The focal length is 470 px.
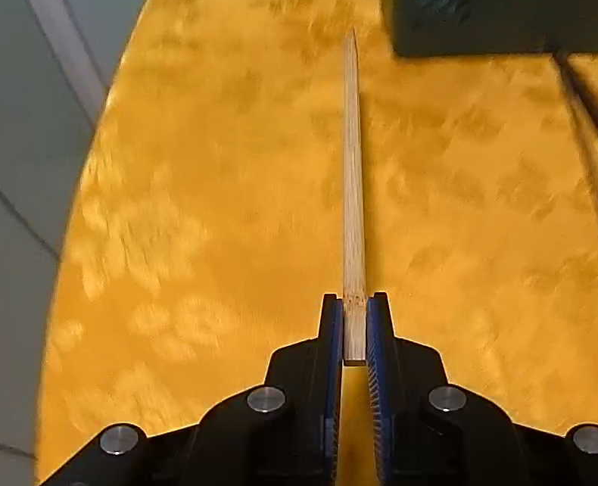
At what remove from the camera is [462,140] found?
10.06 inches

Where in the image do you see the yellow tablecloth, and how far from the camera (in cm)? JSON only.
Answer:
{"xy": [213, 224], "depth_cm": 24.9}

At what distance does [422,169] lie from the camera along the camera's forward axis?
0.249 metres

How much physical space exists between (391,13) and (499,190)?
0.139 m

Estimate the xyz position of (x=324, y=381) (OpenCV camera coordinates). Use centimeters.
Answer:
(0.5, 2.7, 8.9)

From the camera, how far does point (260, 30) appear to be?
1.130ft

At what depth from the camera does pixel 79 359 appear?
21.6 centimetres

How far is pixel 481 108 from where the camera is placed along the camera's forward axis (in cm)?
26.7

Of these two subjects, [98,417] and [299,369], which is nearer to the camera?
[299,369]

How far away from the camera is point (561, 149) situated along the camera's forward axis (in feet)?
0.794

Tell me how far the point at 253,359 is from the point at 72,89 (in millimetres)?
1149

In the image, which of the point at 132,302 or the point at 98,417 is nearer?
the point at 98,417

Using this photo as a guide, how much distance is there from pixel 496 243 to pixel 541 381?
7.4 cm

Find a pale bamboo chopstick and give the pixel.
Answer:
[353, 163]

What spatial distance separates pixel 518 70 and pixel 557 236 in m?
0.138

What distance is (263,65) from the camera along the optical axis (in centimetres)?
31.8

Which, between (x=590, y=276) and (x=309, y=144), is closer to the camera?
(x=590, y=276)

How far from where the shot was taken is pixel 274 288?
0.734ft

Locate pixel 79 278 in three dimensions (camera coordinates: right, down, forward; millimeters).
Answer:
(-123, 22, 242)
